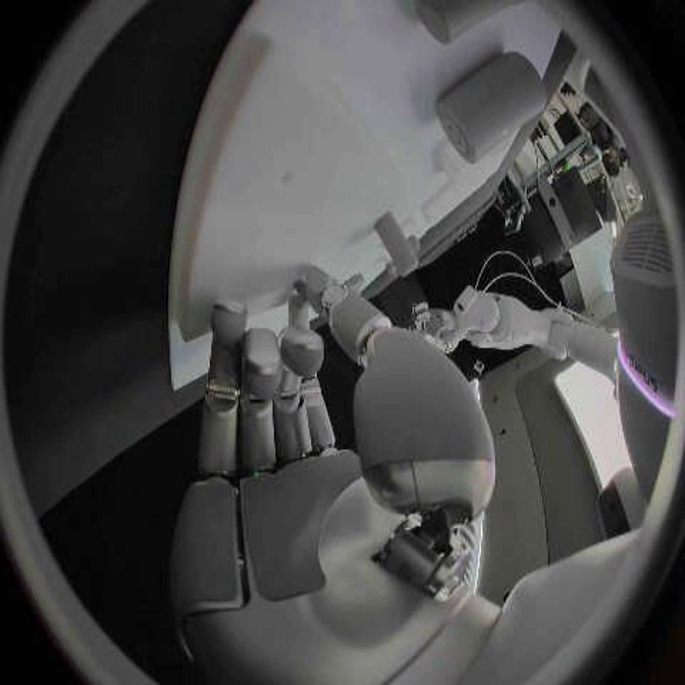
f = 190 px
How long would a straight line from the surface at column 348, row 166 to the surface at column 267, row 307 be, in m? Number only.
0.092
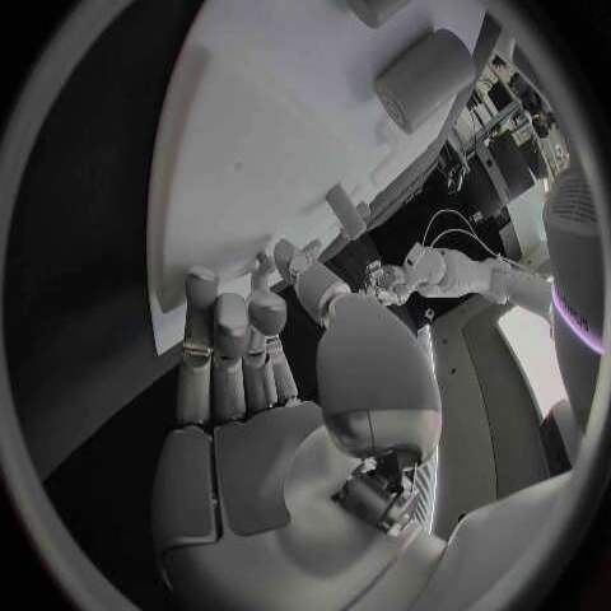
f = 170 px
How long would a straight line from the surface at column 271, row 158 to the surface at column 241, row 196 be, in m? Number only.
0.019
